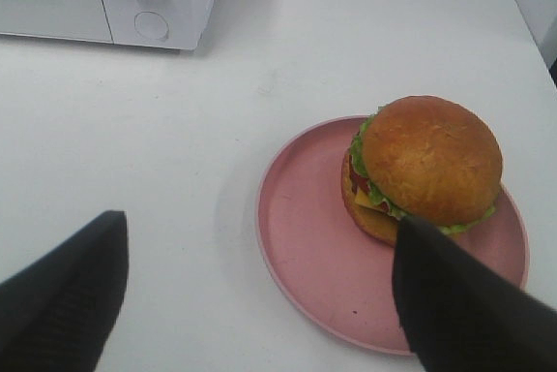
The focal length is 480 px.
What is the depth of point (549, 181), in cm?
43.8
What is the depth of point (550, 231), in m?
0.40
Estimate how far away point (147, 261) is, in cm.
37.7
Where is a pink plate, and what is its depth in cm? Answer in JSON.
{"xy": [331, 269], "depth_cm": 36.9}
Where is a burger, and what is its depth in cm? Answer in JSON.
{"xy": [424, 158], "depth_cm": 33.1}
